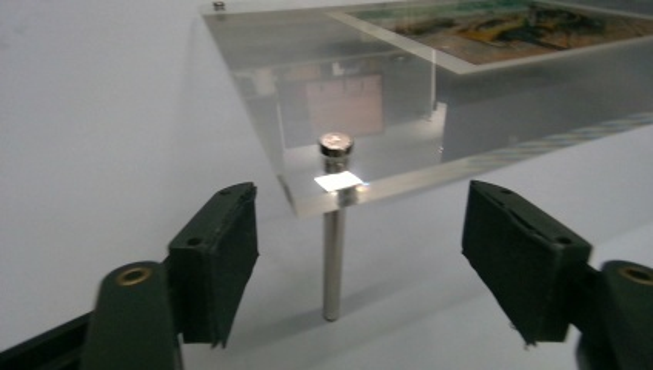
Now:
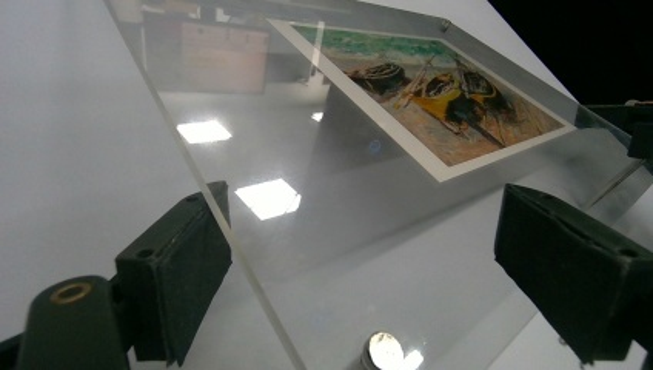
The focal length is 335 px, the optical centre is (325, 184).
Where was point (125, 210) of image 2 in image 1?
[212, 153]
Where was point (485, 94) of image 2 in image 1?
[562, 21]
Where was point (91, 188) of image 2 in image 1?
[192, 141]
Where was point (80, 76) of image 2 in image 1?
[192, 79]
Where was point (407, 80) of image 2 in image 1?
[454, 24]
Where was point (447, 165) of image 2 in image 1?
[476, 66]
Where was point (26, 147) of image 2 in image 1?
[157, 120]
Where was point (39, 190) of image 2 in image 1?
[161, 143]
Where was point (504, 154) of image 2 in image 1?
[567, 56]
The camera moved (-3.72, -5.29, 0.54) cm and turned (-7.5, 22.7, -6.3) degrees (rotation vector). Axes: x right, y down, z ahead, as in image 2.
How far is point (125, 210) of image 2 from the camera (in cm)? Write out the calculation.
Same point in image 1: (212, 153)
Lens distortion: small
With the camera's turn undone = (212, 153) rotated by (7.5, -22.7, 6.3) degrees = (33, 68)
Parallax in y = 68 - 210 = -142 px
Pixels from centre = 68 - 184 = -116 px
Depth = (focal length · move down - pixels from centre · move ahead) / parallax = (335 · (-5.29) - (-116) · 0.54) / (-142) = (-1772.15 - (-62.64)) / (-142) = -1709.51 / (-142) = 12.0 cm
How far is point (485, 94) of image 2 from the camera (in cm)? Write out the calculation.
Same point in image 1: (562, 21)
Lens distortion: small
With the camera's turn undone = (562, 21) rotated by (7.5, -22.7, 6.3) degrees = (424, 16)
Parallax in y = 16 - 94 = -78 px
Pixels from centre = 16 - 184 = -168 px
Depth = (focal length · move down - pixels from centre · move ahead) / parallax = (335 · (-5.29) - (-168) · 0.54) / (-78) = (-1772.15 - (-90.72)) / (-78) = -1681.43 / (-78) = 21.6 cm
